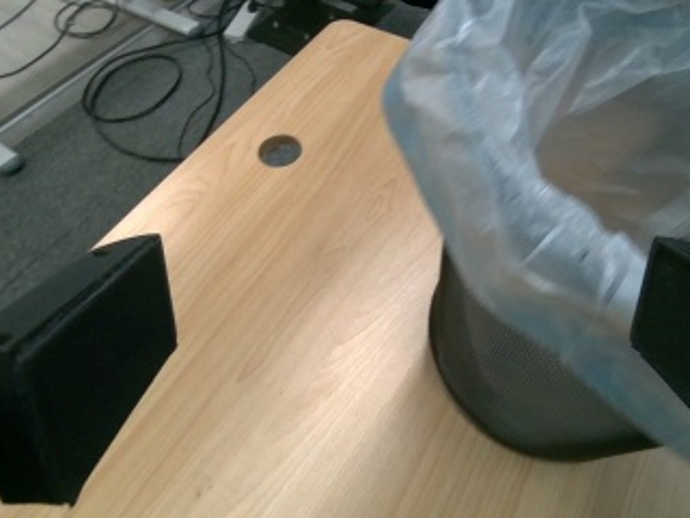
[request] What distance separates the bag at x=606, y=162 from the camera, in centimetres? Number only.
[reply] 30.7
[request] Which one is deeper in the image, the spot at pixel x=119, y=488 or the spot at pixel x=451, y=42?
[reply] spot at pixel x=119, y=488
[request] Can you estimate how far the spot at pixel x=100, y=232 is from the bag at x=606, y=162, in centimetres? Number only.
[reply] 129.9
[request] Between the spot at pixel x=121, y=210 and the bin at x=518, y=374, what's the distance, in centimetres? Number only.
[reply] 131.1
[request] Is the gap between the camera and the bin at x=518, y=374 smaller than 10cm?
[reply] no
[request] Tell me the distance from the camera to the spot at pixel x=121, y=210. In centimetres, please. Number only.
[reply] 133.8
[request] Give the 3D distance separating the spot at pixel x=290, y=318 and the spot at pixel x=451, y=42. In centimetres, please. Number only.
[reply] 29.5
[request] depth check: the spot at pixel x=132, y=447 vs the spot at pixel x=218, y=124, which is farther
[reply] spot at pixel x=218, y=124
